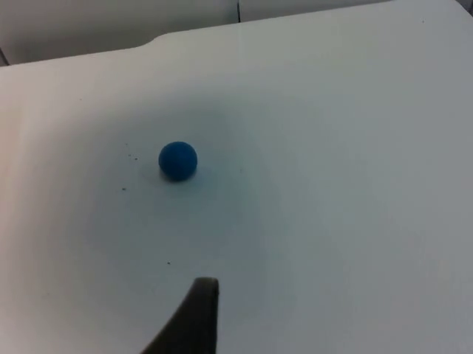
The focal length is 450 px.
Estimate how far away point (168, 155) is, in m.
0.499
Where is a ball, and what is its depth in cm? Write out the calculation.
Pixel: (177, 160)
Edges: (178, 141), (178, 182)
Apparent size = 182 − 141 = 41 px
Actual size ≈ 4.8 cm
Depth = focal length × actual size ÷ apparent size = 450 × 4.8 ÷ 41 = 52.7 cm
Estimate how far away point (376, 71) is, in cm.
62.4
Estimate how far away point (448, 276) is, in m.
0.416
